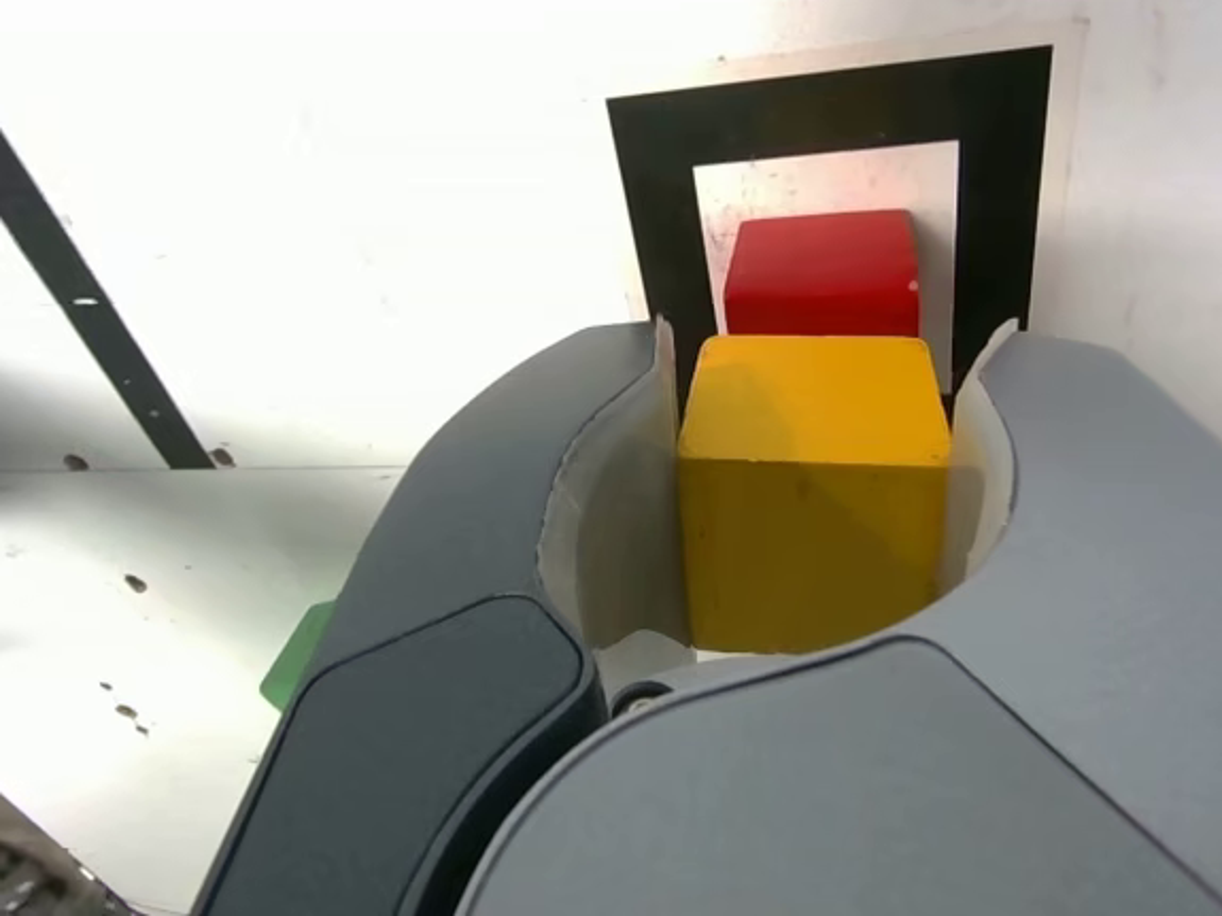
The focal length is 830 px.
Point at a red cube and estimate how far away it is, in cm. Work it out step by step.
Location: (821, 270)
Endpoints: (727, 273), (919, 273)
Span in the image = 919 − 727 = 192 px
Physical span ≈ 4.0 cm
Depth = focal length × physical span ÷ span in the image = 830 × 4.0 ÷ 192 = 17.3 cm
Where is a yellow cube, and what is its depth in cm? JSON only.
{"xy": [812, 492], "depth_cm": 11.6}
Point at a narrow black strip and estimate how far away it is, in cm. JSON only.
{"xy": [86, 300], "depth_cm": 25.7}
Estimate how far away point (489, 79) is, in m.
0.196
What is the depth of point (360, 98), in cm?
20.4
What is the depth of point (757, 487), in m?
0.117
